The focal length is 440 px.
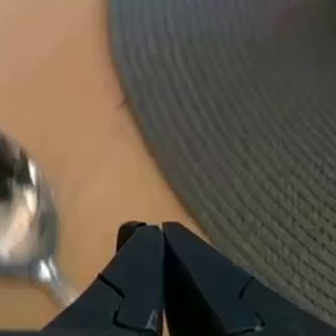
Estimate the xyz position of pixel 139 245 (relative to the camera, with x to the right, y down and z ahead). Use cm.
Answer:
(-0.6, 1.5, 8.8)

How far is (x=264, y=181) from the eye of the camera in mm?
186

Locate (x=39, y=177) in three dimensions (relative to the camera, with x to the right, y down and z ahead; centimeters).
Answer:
(-4.6, 0.3, 15.5)

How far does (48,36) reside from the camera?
0.190 m

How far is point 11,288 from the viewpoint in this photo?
139 mm

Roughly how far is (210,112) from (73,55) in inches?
2.56

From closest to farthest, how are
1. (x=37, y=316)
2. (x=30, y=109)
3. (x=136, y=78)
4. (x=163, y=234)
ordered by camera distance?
(x=163, y=234) → (x=37, y=316) → (x=30, y=109) → (x=136, y=78)

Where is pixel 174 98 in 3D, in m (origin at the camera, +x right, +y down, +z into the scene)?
(0.002, -0.030, 0.193)

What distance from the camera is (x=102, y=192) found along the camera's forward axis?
164 millimetres

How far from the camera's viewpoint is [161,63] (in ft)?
0.656

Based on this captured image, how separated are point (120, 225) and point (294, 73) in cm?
12.1

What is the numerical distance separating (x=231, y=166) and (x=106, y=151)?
2.03 inches

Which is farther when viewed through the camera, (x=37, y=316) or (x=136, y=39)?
(x=136, y=39)

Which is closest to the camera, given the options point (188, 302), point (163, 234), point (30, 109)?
point (188, 302)

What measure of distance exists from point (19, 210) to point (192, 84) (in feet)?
0.314

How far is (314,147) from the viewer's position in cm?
20.1

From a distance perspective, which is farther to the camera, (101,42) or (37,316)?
(101,42)

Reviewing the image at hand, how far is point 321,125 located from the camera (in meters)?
0.208

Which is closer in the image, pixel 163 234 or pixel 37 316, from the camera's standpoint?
pixel 163 234

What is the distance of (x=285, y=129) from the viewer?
202 mm

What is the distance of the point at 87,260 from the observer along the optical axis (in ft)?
0.495

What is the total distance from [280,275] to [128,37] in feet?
0.395

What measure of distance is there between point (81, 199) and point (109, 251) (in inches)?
0.86
